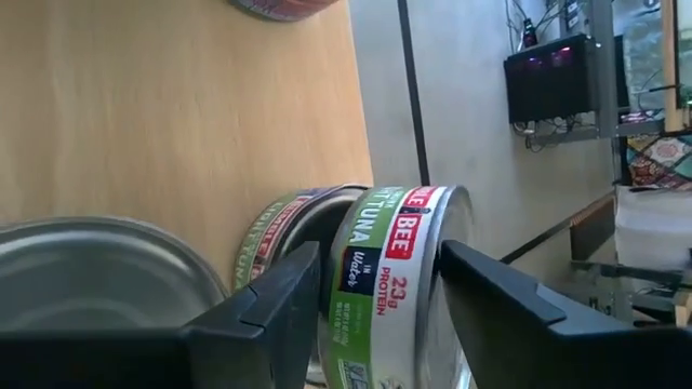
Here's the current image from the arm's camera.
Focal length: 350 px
Input: From the wrist camera view, how far is the can seen at column 390, row 347 from the fingertips in mm?
Output: 27mm.
Input: Where does the green label seen at column 349, row 373 sit, left or right, with respect to the gripper?
Output: Left.
Input: Vertical misalignment, gripper frame, to the green label seen at column 349, row 373: how much and which way in mm?
Output: Down 26mm.
